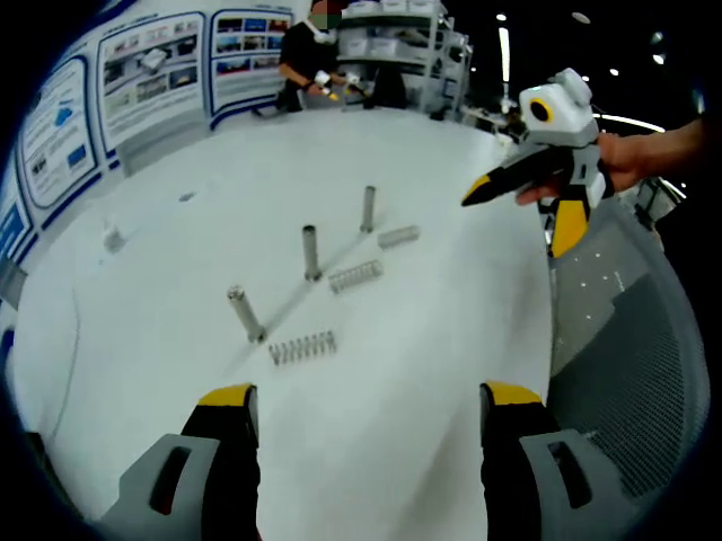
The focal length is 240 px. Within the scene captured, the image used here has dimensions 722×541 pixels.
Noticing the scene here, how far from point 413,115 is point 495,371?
4.788 ft

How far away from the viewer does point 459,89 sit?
2.282m

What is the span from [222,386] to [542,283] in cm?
36.2

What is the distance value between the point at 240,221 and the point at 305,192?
0.370ft

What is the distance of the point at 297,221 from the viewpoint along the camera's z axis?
0.293 m

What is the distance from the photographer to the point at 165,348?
154 millimetres

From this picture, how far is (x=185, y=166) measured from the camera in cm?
46.9

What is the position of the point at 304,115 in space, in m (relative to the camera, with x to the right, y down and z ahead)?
(-0.299, -0.787, 0.958)

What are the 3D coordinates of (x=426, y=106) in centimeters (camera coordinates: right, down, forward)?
(58.6, -160.3, 179.9)

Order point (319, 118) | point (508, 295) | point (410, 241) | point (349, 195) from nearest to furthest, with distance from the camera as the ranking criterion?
point (508, 295) < point (410, 241) < point (349, 195) < point (319, 118)

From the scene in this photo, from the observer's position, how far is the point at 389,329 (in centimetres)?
19.6

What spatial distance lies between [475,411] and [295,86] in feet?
5.161

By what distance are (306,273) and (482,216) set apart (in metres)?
0.290

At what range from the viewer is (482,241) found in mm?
297

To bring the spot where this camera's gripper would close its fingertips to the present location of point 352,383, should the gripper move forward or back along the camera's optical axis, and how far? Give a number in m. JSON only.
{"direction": "forward", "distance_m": 0.045}

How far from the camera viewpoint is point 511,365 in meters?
0.173

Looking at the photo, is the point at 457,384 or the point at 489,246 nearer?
the point at 457,384

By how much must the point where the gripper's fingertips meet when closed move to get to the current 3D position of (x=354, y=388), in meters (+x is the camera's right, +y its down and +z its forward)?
(-0.011, 0.022, 0.043)

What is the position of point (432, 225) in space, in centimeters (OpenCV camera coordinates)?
(9.2, -6.8, 31.1)

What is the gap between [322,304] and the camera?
0.208m

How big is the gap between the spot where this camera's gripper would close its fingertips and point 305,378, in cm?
6.7

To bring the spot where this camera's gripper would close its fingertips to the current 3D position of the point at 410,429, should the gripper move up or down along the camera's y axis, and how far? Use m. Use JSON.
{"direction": "down", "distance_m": 0.048}

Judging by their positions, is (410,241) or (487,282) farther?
(410,241)

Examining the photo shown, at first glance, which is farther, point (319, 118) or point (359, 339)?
point (319, 118)

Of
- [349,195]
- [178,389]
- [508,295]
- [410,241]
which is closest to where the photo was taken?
[178,389]

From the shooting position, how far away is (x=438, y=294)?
22.6cm

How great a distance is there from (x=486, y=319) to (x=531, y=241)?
209mm
